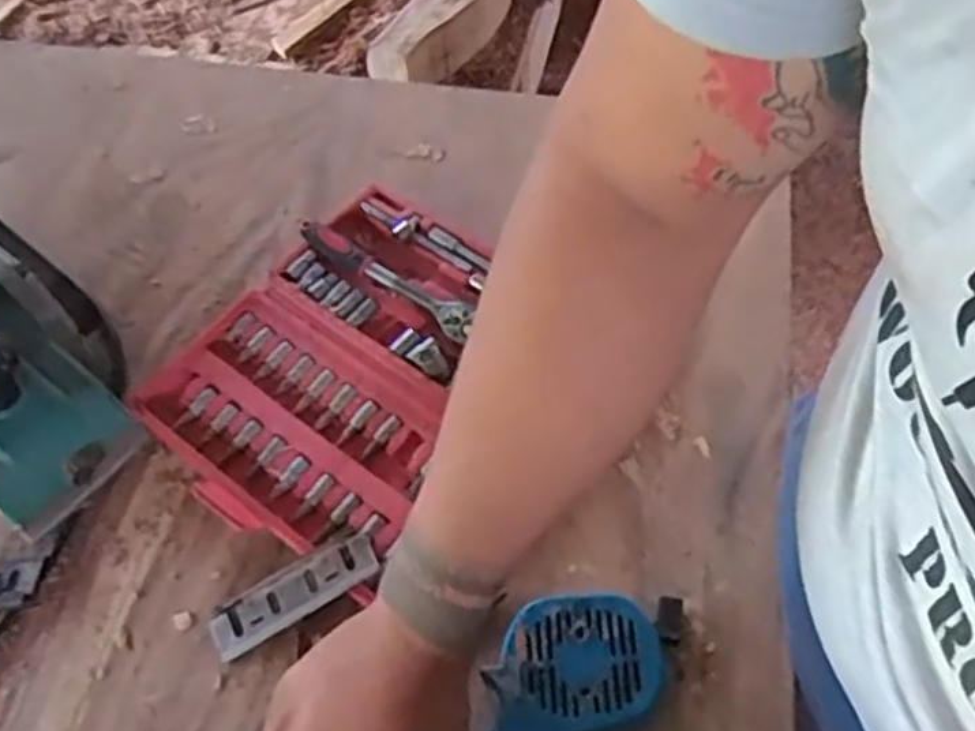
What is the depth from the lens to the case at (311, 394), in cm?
65.7
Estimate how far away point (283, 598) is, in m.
0.558
